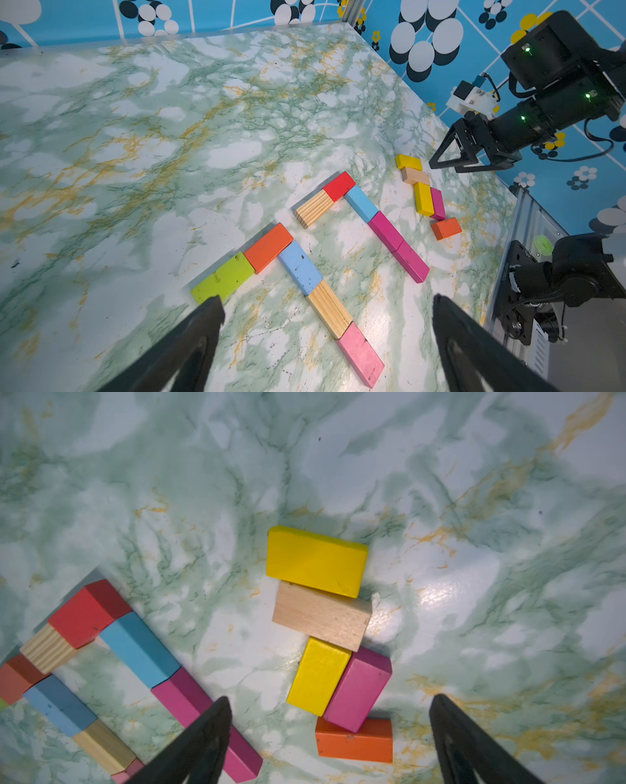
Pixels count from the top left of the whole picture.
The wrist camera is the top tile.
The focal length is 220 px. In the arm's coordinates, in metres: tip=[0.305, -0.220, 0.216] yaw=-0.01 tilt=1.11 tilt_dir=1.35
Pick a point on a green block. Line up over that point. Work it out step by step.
Green block: pixel (222, 278)
Going straight down, the gripper lands at: (255, 329)
Offset right in the image: about -0.047 m
Offset up in the image: about 0.045 m
Image right, in the arm's axes = (cos(yaw), sin(yaw)) = (cos(-0.01), sin(-0.01)) = (1.000, -0.010)
Image up, in the arm's axes = (-sin(yaw), cos(yaw)) = (0.010, 1.000)
Move = offset right * image right + offset up * image up = -0.047 * (1.000, -0.010) + 0.045 * (0.010, 1.000) = (-0.047, 0.045) m
Goal = tip + move = (0.305, -0.220) + (-0.047, 0.045) = (0.258, -0.175) m
Length of the move = sqrt((-0.047)^2 + 0.045^2) = 0.065 m
Lined up before the move (within 0.02 m)? 0.065 >= 0.02, so no
